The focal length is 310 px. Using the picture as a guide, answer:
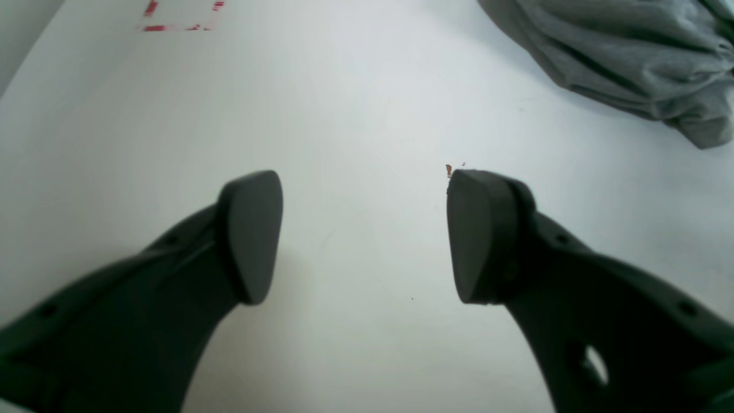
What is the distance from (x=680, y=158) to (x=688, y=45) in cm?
7.3

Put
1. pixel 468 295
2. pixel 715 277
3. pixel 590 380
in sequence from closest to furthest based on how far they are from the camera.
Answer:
1. pixel 590 380
2. pixel 468 295
3. pixel 715 277

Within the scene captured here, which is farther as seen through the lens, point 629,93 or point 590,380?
point 629,93

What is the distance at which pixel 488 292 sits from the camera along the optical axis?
0.273 ft

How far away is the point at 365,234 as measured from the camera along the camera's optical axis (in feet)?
0.656

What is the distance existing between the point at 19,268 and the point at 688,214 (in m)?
0.443

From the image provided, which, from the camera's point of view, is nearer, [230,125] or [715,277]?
[715,277]

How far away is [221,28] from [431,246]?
0.300 meters

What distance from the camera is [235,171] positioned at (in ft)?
0.761

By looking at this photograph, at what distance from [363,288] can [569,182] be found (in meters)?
0.150

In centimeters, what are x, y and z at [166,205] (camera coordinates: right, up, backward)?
(-15.0, 0.3, -22.5)

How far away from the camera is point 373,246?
0.196 metres

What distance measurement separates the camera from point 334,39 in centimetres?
28.5

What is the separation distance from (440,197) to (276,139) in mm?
133

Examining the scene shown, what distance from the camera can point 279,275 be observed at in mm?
195

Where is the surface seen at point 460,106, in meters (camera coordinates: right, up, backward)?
(0.067, 0.078, -0.236)

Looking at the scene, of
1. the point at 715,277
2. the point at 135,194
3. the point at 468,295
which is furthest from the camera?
the point at 135,194

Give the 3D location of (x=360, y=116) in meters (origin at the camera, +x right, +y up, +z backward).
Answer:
(-0.010, 0.073, -0.243)

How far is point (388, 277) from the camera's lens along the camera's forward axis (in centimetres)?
18.6

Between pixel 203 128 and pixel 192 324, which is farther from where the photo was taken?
pixel 203 128

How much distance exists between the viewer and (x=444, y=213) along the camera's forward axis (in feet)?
0.659

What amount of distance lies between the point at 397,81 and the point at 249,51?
0.146 m

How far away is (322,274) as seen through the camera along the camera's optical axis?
0.629 feet
